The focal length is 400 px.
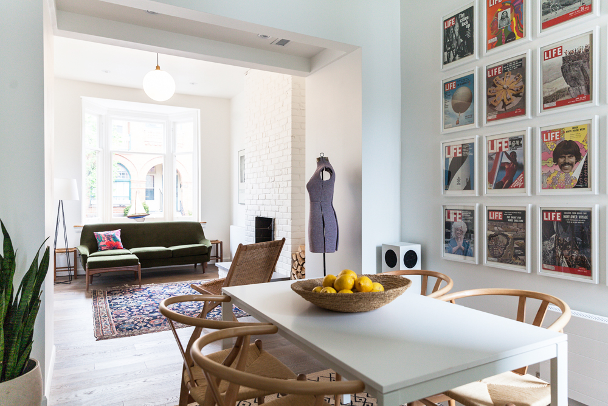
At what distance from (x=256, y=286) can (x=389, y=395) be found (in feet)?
3.57

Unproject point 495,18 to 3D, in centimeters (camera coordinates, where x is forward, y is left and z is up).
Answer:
(259, -125, 120)

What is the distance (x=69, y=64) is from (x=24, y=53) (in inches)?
169

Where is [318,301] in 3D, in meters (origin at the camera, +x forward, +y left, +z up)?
(1.41, -0.05, -0.35)

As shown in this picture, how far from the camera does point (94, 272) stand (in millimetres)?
5254

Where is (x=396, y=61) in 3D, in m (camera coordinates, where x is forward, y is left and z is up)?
(3.34, -0.77, 1.19)

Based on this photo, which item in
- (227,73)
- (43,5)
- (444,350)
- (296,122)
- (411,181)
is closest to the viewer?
(444,350)

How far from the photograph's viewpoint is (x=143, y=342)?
10.8 ft

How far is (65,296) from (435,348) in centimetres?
512

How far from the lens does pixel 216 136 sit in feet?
24.9

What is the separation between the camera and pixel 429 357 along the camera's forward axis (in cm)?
104

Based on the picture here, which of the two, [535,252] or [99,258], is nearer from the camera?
[535,252]

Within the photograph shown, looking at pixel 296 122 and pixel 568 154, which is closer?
pixel 568 154

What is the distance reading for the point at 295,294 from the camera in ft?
5.74

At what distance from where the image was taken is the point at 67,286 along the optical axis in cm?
554

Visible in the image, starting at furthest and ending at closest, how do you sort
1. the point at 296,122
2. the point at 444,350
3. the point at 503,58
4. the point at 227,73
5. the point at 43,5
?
the point at 227,73
the point at 296,122
the point at 503,58
the point at 43,5
the point at 444,350

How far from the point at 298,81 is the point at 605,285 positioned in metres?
3.85

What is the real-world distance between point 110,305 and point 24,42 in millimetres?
3196

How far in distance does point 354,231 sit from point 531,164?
1.37m

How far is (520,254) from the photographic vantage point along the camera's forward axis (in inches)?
96.5

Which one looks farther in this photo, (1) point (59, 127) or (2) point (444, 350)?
(1) point (59, 127)

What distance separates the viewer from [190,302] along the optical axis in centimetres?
463

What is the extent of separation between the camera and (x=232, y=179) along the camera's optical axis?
7.64 meters
